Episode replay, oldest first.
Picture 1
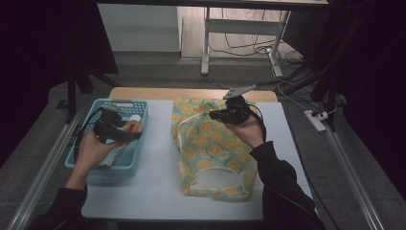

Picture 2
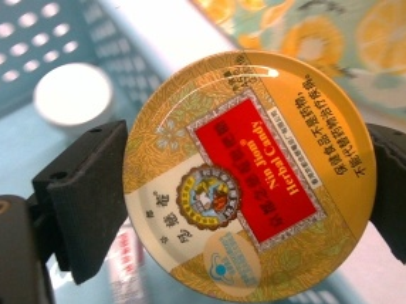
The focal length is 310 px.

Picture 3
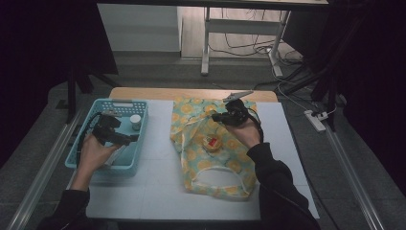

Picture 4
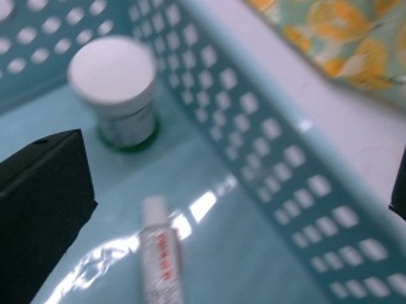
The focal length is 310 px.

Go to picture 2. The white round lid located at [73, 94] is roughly 41 mm across.
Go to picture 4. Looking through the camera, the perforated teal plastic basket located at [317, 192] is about 123 mm away.
